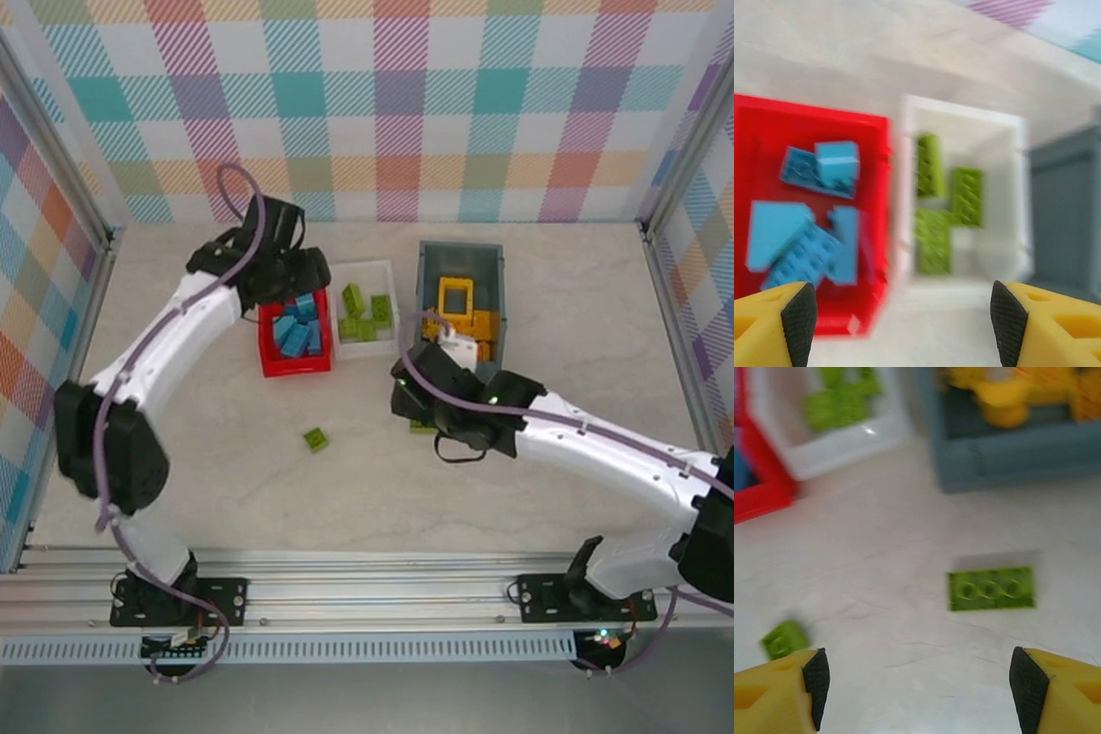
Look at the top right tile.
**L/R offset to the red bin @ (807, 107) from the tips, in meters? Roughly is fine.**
0.07 m left

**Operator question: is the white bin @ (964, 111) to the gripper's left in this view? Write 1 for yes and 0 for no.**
0

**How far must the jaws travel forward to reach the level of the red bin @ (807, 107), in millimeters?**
about 157 mm

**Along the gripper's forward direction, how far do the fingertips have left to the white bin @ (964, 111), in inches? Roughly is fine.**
about 8 in

